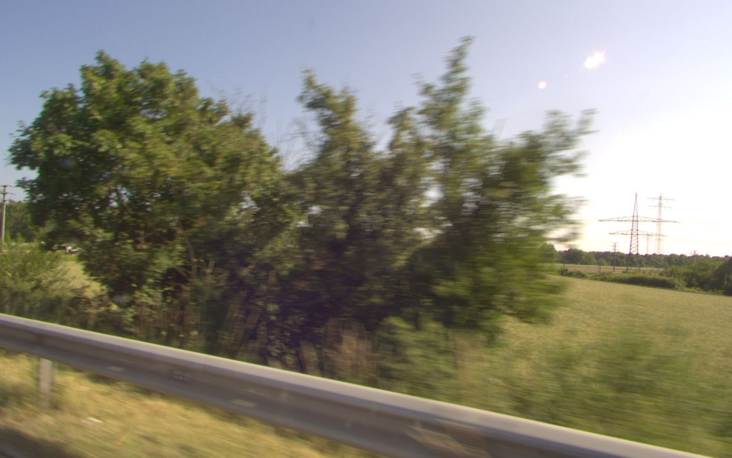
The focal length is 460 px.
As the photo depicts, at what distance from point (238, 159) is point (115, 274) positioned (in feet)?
11.4

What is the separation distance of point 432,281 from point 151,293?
7.14 metres

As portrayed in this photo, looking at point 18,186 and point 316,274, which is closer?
point 316,274

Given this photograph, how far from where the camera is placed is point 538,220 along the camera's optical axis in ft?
21.7

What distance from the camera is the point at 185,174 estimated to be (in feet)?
24.9

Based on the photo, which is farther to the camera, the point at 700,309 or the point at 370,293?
the point at 700,309

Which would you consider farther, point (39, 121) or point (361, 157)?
point (39, 121)

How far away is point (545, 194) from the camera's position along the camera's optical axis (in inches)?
239

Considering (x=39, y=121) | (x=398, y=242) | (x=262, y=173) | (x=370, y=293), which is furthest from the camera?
(x=39, y=121)

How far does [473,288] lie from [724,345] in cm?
3207

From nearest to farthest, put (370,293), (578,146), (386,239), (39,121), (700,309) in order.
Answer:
(578,146) → (370,293) → (386,239) → (39,121) → (700,309)

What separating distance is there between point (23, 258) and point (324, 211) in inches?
623

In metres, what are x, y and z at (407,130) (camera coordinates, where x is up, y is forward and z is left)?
(1.59, 7.73, -0.69)

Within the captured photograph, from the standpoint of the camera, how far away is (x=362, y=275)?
7.43 m

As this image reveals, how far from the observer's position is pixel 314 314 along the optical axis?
9.37 m

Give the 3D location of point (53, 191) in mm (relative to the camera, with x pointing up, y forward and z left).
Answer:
(762, 9474, 6592)

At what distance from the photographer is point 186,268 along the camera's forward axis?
11.6 m

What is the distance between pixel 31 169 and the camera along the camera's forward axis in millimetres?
8943

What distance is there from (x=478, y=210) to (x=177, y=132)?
7019 millimetres

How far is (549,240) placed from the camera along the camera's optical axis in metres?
7.44

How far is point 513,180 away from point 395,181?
7.83 feet

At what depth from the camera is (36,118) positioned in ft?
33.6

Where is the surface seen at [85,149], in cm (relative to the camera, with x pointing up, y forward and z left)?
(150, 885, 551)
